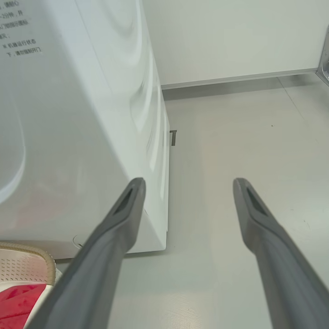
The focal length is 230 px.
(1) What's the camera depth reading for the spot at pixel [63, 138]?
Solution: 252 mm.
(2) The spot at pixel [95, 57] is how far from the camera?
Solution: 241 mm.
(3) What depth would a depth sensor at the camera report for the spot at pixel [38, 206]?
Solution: 341 mm.
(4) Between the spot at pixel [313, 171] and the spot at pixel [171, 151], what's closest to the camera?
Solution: The spot at pixel [313, 171].
